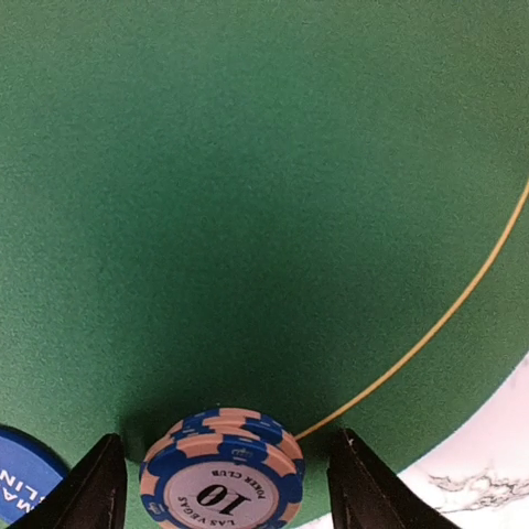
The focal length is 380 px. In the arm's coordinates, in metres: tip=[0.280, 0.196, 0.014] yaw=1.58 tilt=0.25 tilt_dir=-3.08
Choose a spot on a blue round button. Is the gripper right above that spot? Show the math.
Blue round button: pixel (9, 471)
Where the gripper would land: (228, 454)
Gap right in the image ≈ -0.070 m
Gap up in the image ≈ -0.014 m
Image right, in the arm's axes = (cos(yaw), sin(yaw)) = (cos(1.58), sin(1.58)) = (-0.009, 1.000)
Image up, in the arm's axes = (-sin(yaw), cos(yaw)) = (-1.000, -0.009)
Move = gap right · image right + gap up · image up = -0.070 · (-0.009, 1.000) + (-0.014) · (-1.000, -0.009) = (0.015, -0.070) m
Target = tip + move = (0.280, 0.196) + (0.015, -0.070) = (0.295, 0.126) m
Length of the move = √(0.015² + (-0.070)²) = 0.072 m
Lined up (within 0.02 m)? 0.072 ≥ 0.02, so no
